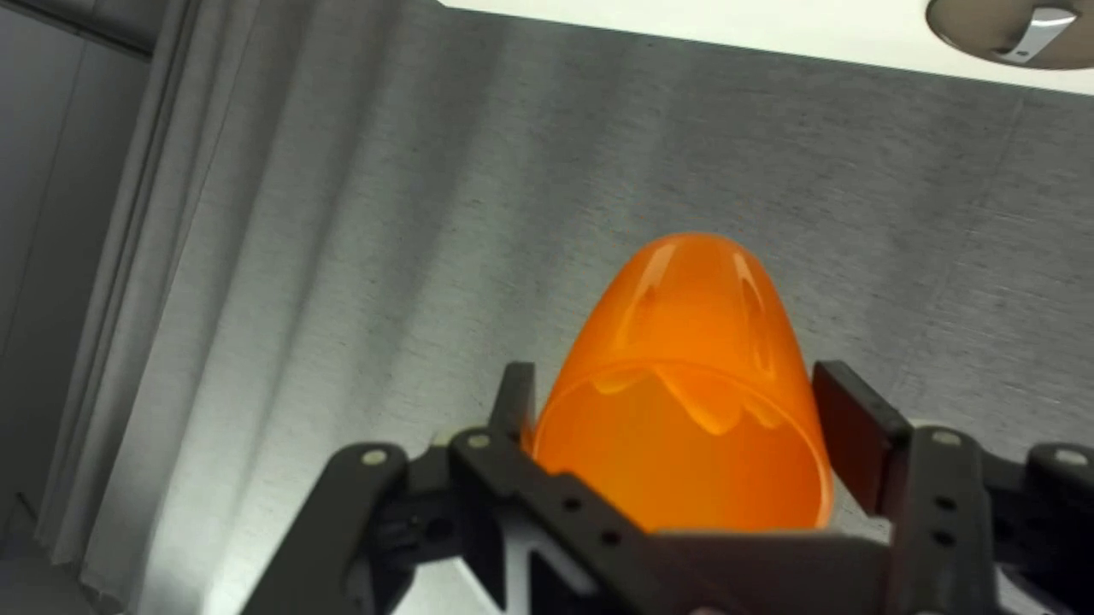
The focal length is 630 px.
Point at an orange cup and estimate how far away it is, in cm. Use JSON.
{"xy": [688, 308], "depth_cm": 15.4}
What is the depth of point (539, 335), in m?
1.183
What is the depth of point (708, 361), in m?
0.140
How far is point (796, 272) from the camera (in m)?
0.948
